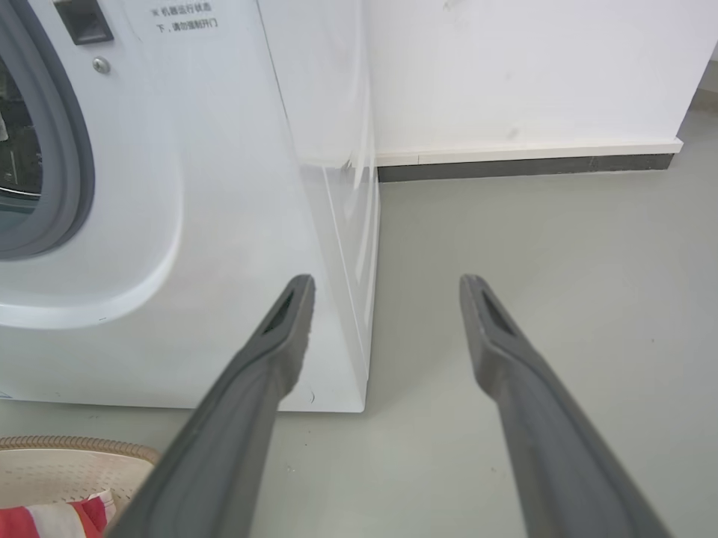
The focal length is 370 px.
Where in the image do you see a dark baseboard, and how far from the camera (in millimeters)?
[525, 166], 838 millimeters

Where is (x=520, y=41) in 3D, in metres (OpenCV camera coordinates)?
(0.306, -0.433, 0.667)

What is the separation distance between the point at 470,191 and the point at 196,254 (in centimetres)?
69.9

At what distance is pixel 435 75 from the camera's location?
2.399ft

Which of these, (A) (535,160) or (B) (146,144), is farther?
(A) (535,160)

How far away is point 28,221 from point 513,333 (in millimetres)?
381

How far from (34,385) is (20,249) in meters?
0.297

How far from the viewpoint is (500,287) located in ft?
2.107

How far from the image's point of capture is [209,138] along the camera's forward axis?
21.5 cm

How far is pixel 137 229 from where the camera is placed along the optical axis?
0.302 m

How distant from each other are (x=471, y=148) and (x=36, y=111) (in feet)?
2.538

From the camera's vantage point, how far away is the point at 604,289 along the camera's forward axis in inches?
24.04

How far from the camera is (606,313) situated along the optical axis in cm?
57.7

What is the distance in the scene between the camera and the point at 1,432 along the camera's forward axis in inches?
22.45

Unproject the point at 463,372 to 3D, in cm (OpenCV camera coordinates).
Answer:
(15.6, 15.4, 54.5)

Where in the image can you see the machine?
[218,225]

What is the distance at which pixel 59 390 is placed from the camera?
52.0cm

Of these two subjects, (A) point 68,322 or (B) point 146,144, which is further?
(A) point 68,322

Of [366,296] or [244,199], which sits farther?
[366,296]
